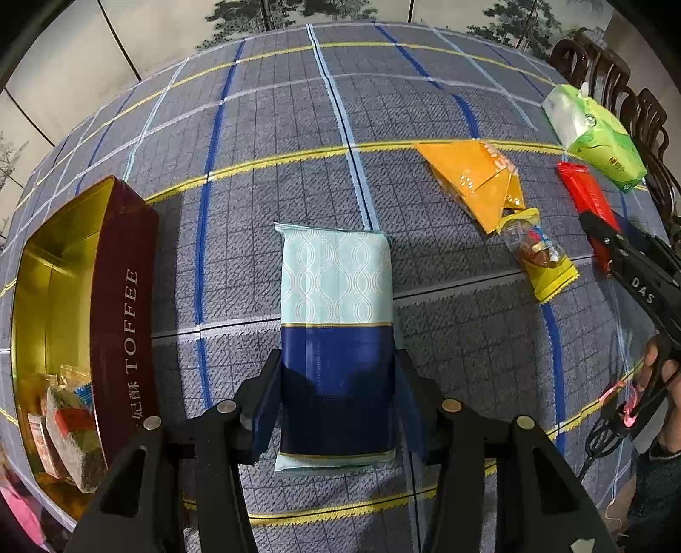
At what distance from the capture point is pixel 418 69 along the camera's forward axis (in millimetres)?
199

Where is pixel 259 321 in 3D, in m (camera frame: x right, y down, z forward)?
(-0.042, 0.017, 0.131)

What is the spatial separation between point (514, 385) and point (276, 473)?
0.456ft

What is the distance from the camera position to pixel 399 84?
18.6 cm

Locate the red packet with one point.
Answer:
[583, 192]

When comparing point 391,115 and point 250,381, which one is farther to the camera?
point 391,115

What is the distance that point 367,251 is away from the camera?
0.118m

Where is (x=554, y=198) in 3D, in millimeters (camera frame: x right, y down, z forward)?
(174, -74, 149)

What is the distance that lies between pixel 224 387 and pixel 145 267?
92mm

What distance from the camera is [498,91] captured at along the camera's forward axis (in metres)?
0.195

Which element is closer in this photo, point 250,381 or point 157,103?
point 250,381

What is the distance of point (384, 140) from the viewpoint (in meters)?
0.164

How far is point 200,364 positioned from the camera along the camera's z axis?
125 mm

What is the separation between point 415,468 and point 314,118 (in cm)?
24.3

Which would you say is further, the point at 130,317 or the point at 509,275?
the point at 509,275

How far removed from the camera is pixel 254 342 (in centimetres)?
12.8

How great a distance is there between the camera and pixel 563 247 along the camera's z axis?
13.8 centimetres

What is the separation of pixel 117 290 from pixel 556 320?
10.35 inches
